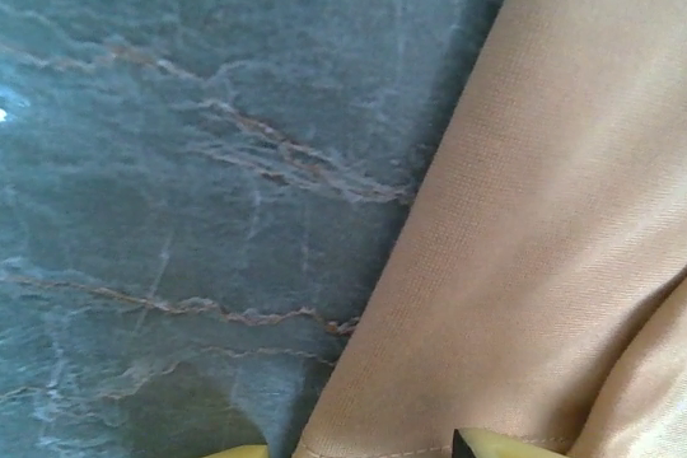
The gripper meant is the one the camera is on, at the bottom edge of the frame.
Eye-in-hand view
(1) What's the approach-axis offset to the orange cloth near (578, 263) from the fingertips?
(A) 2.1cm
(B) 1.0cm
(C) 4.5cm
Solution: (B) 1.0cm
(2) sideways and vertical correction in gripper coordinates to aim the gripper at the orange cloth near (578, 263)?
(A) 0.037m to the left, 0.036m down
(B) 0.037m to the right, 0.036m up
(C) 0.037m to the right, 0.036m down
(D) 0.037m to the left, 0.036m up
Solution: (B) 0.037m to the right, 0.036m up
